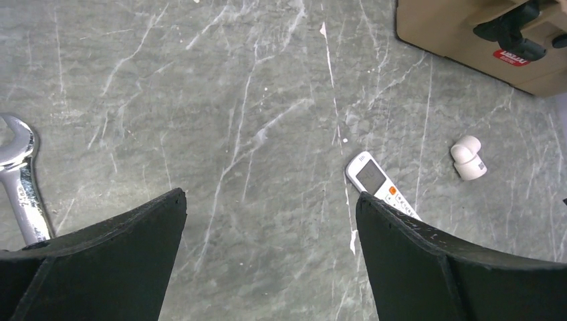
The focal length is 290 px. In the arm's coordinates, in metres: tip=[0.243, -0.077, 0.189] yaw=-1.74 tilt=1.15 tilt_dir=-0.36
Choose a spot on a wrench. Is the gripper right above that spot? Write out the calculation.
Wrench: pixel (18, 152)
Spot straight below the gripper: (210, 212)
Offset right in the image ≈ -0.171 m
Offset up in the image ≈ 0.046 m
Image right, in the arm's axes = (cos(yaw), sin(yaw)) = (cos(-1.74), sin(-1.74)) = (-0.168, -0.986)
Image up, in the arm's axes = (-sin(yaw), cos(yaw)) = (0.986, -0.168)
Move = offset right × image right + offset up × image up = -0.171 × (-0.168, -0.986) + 0.046 × (0.986, -0.168) = (0.074, 0.161) m
New position = tip + move = (0.243, -0.077) + (0.074, 0.161) = (0.317, 0.084) m
Distance to move = √(0.074² + 0.161²) = 0.177 m
Lined up (within 0.02 m)? 0.177 ≥ 0.02, so no
